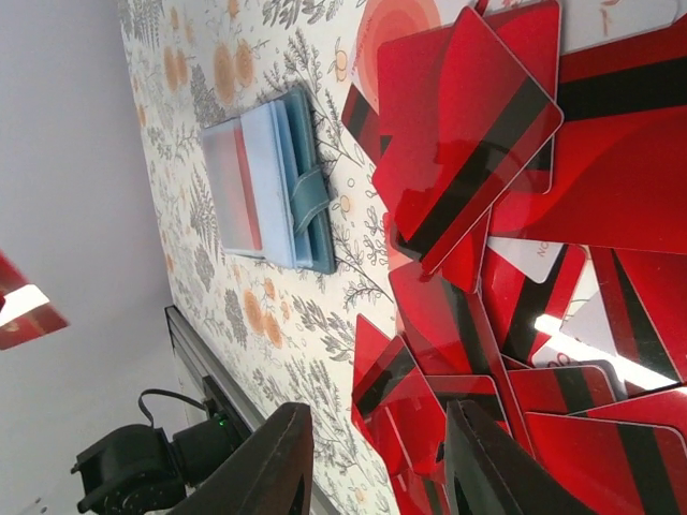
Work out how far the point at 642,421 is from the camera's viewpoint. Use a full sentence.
The depth at the point at 642,421 is 12.6 cm.
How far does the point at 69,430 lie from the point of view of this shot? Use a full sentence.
From the lens, the point at 69,430 is about 75.0 cm away.
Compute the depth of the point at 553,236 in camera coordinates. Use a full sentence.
The depth of the point at 553,236 is 13.9 cm.
